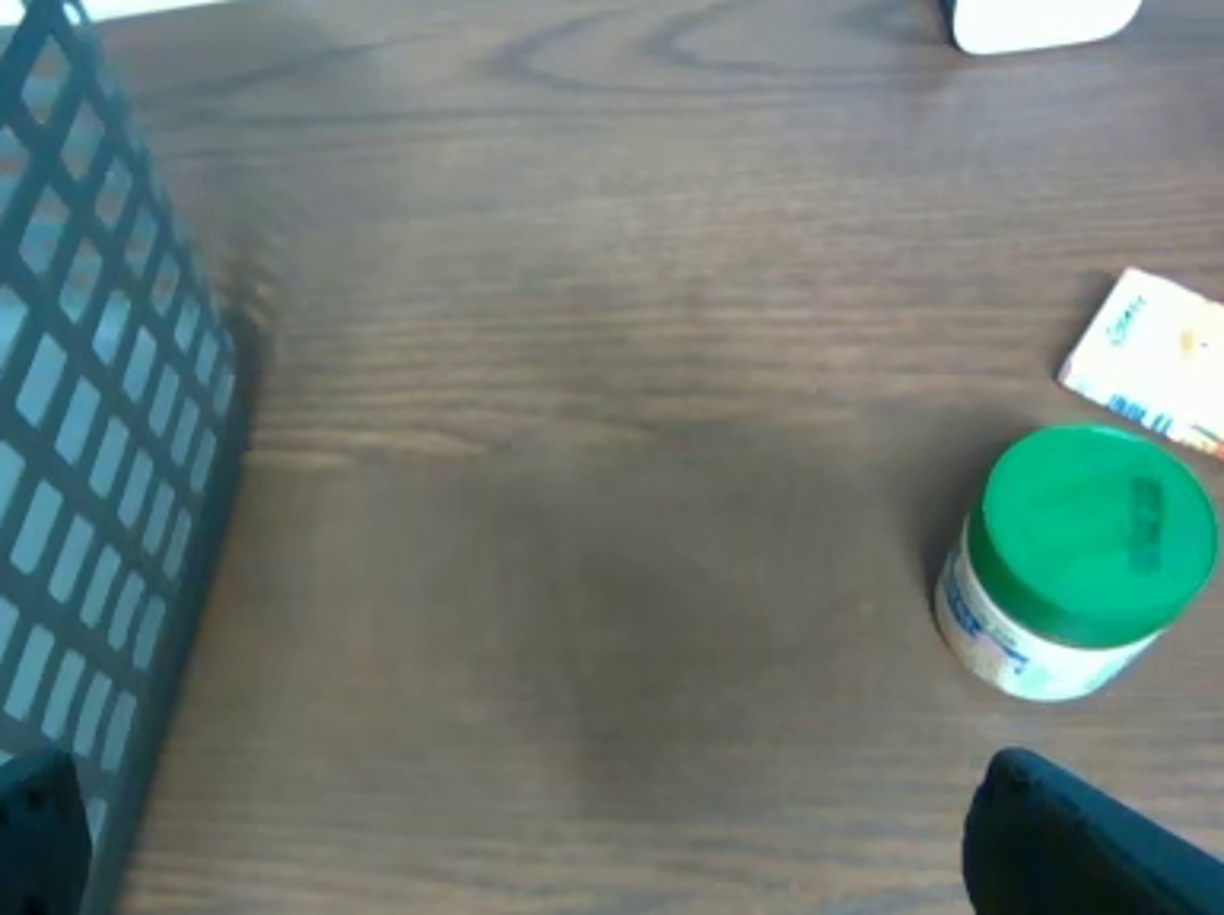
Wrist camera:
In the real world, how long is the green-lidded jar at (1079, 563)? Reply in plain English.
Looks like 95 mm.
